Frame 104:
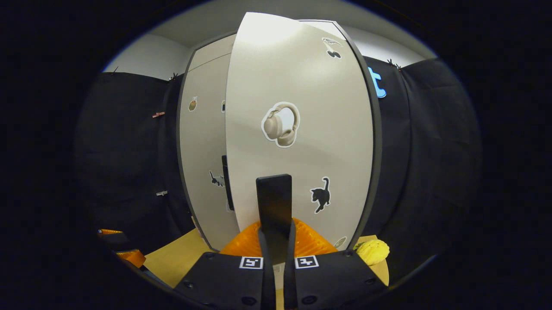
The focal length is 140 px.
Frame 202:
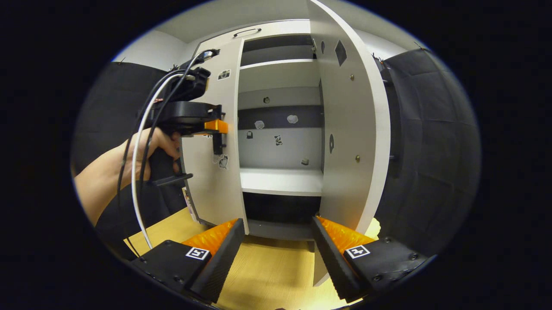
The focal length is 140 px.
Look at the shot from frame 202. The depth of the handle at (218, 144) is 12.0 inches.
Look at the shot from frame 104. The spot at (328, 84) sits 5.3 inches from the camera.
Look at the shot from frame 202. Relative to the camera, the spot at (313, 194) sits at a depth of 14.0 inches.
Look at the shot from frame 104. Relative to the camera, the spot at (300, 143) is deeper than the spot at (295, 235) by 1.3 inches.
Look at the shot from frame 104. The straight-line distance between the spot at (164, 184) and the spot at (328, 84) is 32.7 inches.
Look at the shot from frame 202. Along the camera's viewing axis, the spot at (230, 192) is 14.4 inches out.
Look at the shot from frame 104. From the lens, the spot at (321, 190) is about 6.0 inches away.
